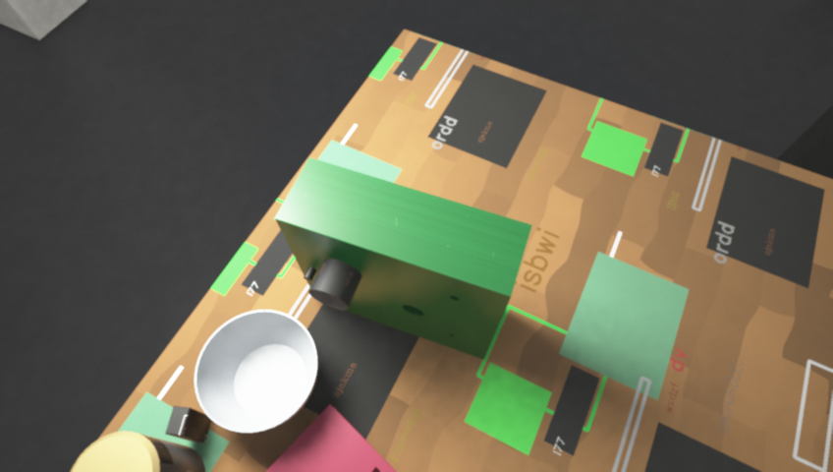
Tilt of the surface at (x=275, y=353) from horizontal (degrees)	0
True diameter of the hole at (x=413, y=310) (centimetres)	2.3
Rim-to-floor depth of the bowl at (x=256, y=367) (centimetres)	5.3
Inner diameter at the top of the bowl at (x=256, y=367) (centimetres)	11.6
